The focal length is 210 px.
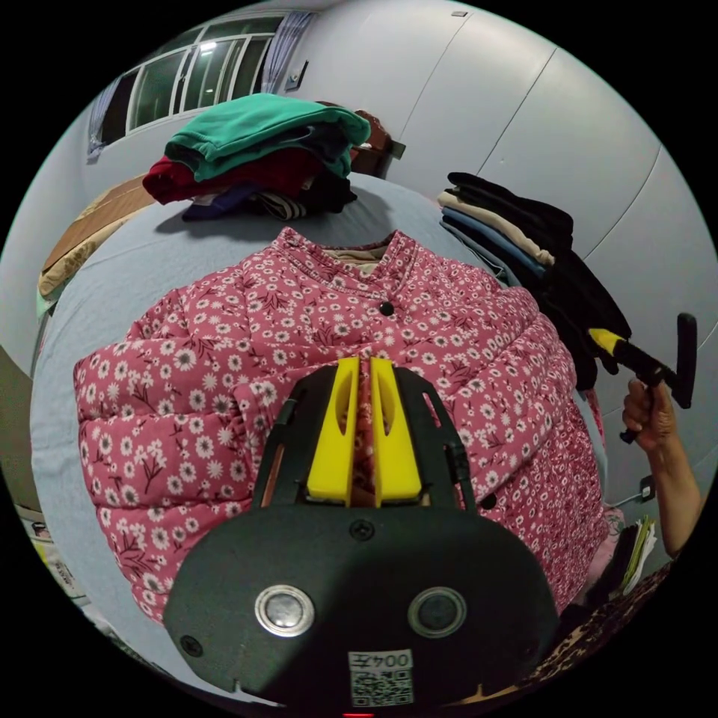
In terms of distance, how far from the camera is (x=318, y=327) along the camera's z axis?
19.1 centimetres

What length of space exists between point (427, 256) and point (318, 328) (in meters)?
0.227

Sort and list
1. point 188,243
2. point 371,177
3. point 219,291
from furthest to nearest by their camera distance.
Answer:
point 371,177 > point 188,243 > point 219,291

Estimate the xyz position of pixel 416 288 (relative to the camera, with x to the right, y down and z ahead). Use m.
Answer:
(0.072, -0.106, 0.266)

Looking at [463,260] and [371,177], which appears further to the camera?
[371,177]

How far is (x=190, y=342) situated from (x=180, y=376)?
0.025m

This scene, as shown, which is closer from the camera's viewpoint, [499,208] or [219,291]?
[219,291]

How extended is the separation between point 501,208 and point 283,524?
2.268 feet

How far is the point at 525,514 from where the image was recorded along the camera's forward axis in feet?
0.505

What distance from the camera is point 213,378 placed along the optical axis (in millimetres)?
107

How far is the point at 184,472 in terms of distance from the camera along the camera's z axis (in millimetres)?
78

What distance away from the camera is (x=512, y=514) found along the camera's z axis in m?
0.152

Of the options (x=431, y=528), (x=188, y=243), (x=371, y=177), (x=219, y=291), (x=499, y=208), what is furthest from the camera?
(x=371, y=177)

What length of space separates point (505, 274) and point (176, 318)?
2.223 ft

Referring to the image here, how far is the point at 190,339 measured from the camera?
0.112 metres

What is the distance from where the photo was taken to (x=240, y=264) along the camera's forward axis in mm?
193

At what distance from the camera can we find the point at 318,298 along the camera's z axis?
0.679ft

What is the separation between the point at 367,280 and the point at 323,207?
0.211m

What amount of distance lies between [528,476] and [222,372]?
0.306 m

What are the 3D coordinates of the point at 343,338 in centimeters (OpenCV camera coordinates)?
(-1.7, -2.7, 19.6)

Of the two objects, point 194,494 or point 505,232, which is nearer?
point 194,494

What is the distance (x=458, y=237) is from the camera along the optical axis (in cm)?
51.6

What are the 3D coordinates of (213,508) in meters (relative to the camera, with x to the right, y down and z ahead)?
(-0.079, 0.075, 0.080)
